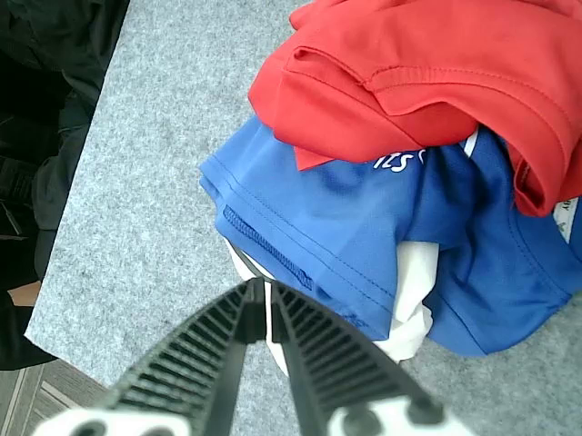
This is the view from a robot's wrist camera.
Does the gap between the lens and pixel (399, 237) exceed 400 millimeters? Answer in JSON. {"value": false}
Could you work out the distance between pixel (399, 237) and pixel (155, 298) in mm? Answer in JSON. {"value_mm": 240}
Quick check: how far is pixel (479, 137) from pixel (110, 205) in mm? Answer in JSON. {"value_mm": 320}
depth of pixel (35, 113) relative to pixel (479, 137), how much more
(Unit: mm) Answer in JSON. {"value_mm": 709}
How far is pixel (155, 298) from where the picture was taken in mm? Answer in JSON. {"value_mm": 356}
